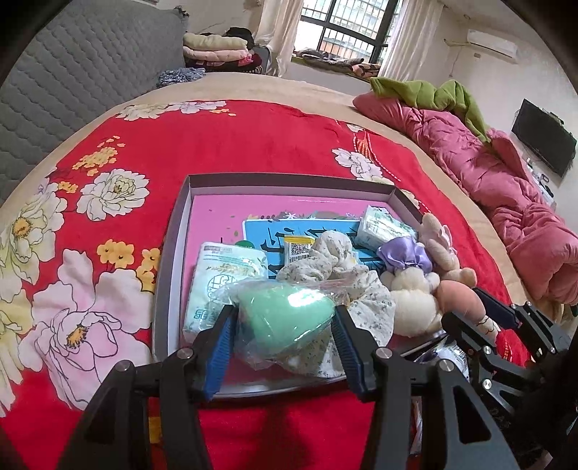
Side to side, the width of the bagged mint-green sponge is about 48 millimetres.
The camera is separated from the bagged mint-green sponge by 105 millimetres.
